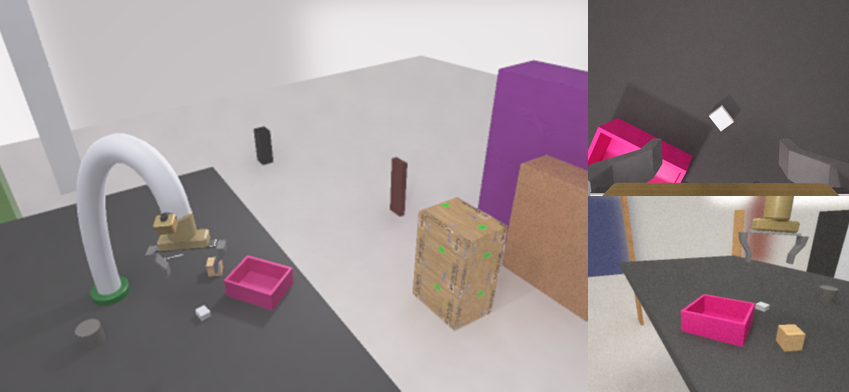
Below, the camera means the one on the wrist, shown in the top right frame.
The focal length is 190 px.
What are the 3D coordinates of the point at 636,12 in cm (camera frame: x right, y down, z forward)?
(-11.6, -12.0, 27.1)

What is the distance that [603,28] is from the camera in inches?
10.85

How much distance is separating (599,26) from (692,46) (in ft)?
0.443

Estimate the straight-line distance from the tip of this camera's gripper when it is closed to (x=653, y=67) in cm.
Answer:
17.7

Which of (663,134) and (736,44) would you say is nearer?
(736,44)

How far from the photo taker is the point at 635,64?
0.924 feet

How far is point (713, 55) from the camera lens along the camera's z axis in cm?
27.5

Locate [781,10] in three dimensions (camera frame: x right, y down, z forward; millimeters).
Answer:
(85, -119, 264)

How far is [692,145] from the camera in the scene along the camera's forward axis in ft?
0.972

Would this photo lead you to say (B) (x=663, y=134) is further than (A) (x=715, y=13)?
Yes

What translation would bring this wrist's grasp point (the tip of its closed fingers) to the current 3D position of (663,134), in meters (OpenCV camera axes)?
(-0.086, 0.010, 0.132)

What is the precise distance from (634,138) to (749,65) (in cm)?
18.9

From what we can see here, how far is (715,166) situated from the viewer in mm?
300

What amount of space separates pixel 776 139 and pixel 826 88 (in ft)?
0.335

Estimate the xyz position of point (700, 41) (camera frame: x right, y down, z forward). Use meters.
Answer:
(-0.025, -0.079, 0.273)

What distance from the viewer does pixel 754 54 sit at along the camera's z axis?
0.273 meters

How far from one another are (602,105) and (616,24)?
0.396 feet

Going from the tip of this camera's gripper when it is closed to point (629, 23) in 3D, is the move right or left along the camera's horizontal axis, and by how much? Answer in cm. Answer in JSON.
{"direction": "left", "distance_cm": 12.8}

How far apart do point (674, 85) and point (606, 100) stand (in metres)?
0.107

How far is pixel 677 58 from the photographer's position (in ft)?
0.912

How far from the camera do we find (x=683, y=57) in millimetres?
277

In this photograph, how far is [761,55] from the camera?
10.75 inches

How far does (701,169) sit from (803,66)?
21.7cm
